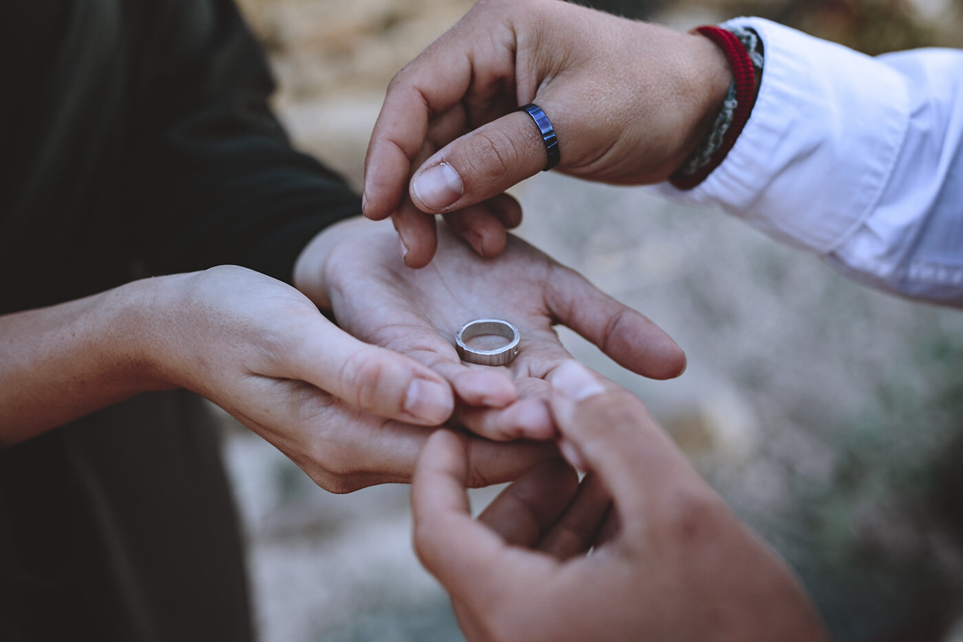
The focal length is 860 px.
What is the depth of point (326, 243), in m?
0.331
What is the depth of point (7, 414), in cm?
26.8
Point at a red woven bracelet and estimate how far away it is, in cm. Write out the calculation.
Location: (741, 99)
Edge pixels: (695, 186), (737, 38)
Apparent size = √((737 − 695)² + (186 − 38)²) = 154 px
Real size ≈ 5.7 cm
Depth = focal length × real size ÷ apparent size = 860 × 5.7 ÷ 154 = 31.8 cm
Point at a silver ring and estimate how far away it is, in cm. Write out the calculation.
Location: (488, 354)
Edge pixels: (455, 341), (517, 343)
Apparent size = √((517 − 455)² + (343 − 341)²) = 62 px
Real size ≈ 2.2 cm
Depth = focal length × real size ÷ apparent size = 860 × 2.2 ÷ 62 = 30.5 cm
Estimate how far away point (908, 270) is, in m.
0.318
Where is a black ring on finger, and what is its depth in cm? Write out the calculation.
Location: (545, 133)
Edge pixels: (532, 102), (556, 164)
Apparent size = √((556 − 532)² + (164 − 102)²) = 66 px
Real size ≈ 2.3 cm
Depth = focal length × real size ÷ apparent size = 860 × 2.3 ÷ 66 = 30.0 cm
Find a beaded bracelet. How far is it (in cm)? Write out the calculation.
Location: (733, 103)
Edge pixels: (690, 188), (750, 30)
Apparent size = √((750 − 690)² + (188 − 30)²) = 169 px
Real size ≈ 6.3 cm
Depth = focal length × real size ÷ apparent size = 860 × 6.3 ÷ 169 = 32.1 cm
